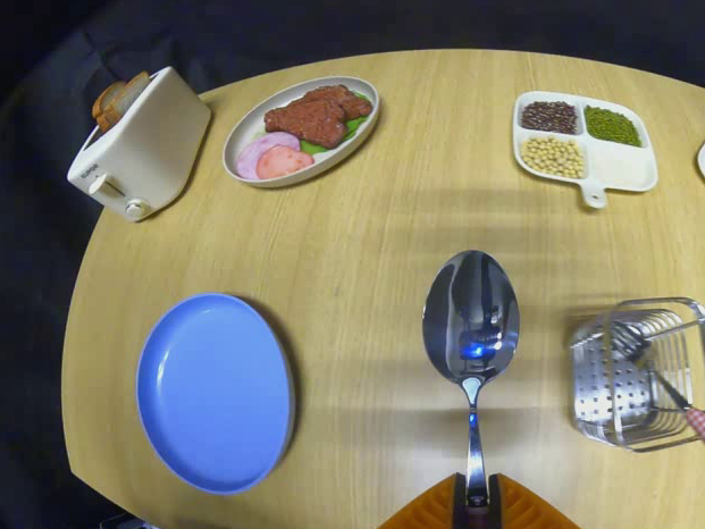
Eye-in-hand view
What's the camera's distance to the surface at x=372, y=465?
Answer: The camera is 10.6 in from the surface at x=372, y=465.
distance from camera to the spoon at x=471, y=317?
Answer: I'd say 5.6 in.
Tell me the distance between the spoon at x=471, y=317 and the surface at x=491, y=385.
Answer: roughly 6.2 in
